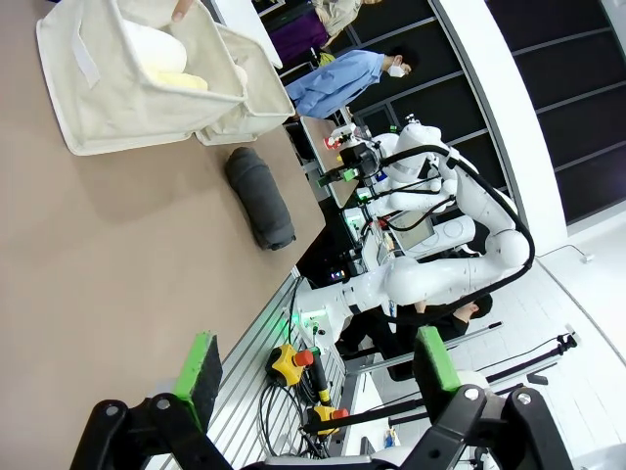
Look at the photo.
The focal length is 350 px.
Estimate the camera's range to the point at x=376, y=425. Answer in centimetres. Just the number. 115.7
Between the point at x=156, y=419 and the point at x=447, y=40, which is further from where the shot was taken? point at x=447, y=40
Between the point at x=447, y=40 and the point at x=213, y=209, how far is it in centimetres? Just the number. 407.3
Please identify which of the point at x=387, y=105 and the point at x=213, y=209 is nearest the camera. point at x=213, y=209
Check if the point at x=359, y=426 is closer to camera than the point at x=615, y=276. Yes.
